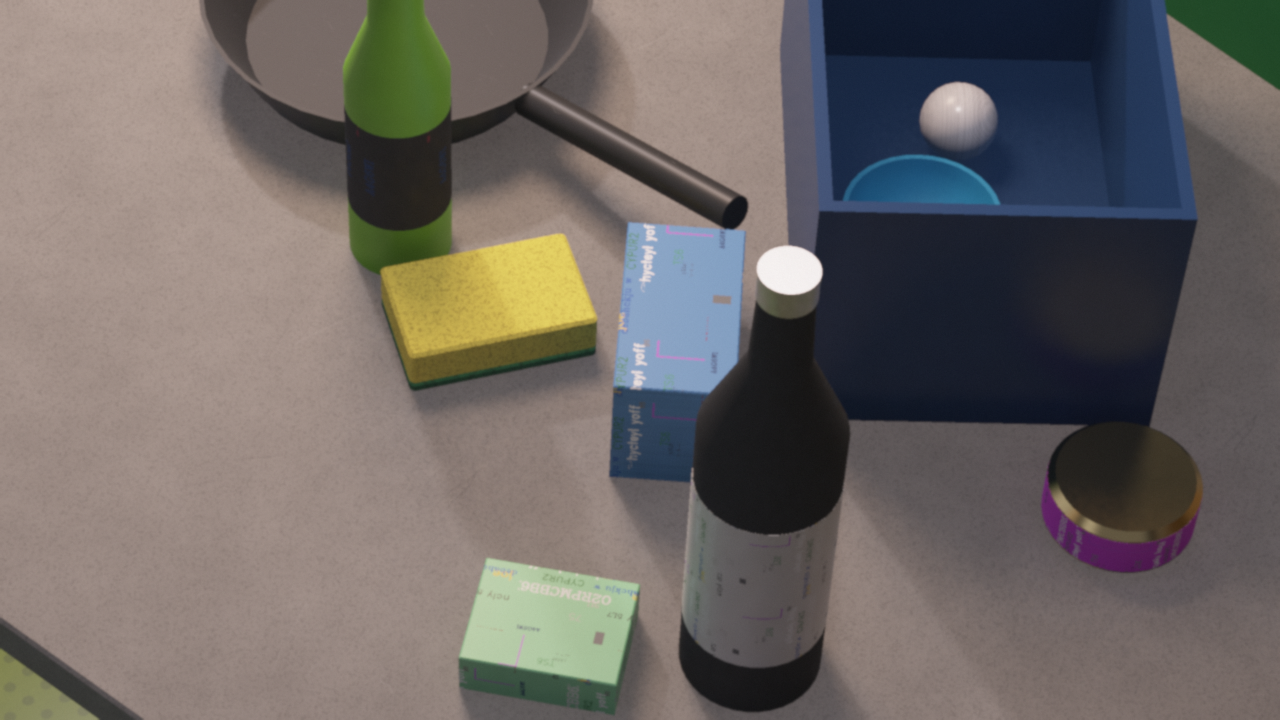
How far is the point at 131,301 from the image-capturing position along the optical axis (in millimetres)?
1972

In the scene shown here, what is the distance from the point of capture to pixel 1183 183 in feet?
6.00

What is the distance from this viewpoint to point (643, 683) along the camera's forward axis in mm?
1809

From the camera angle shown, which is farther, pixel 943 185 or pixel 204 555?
pixel 943 185

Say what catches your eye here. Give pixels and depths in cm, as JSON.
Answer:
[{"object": "ball", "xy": [958, 121], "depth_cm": 203.3}, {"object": "sponge", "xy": [488, 311], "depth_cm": 193.5}]

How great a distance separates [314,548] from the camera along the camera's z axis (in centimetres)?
185.9

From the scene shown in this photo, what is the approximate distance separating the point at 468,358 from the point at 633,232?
0.12m

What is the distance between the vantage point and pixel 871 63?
2.12 m

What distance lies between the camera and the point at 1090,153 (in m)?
2.08

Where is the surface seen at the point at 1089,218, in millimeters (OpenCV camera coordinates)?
(237, -75, 1809)

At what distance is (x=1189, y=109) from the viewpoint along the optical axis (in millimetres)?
2108

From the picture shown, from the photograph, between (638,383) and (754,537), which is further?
(638,383)

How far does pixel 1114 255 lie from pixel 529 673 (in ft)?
1.25

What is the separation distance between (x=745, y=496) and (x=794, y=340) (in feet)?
0.31

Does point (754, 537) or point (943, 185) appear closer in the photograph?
point (754, 537)

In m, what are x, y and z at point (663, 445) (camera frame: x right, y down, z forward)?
(0.013, 0.047, 1.876)

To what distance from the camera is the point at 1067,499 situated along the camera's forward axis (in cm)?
185.6

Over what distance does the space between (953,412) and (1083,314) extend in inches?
4.12
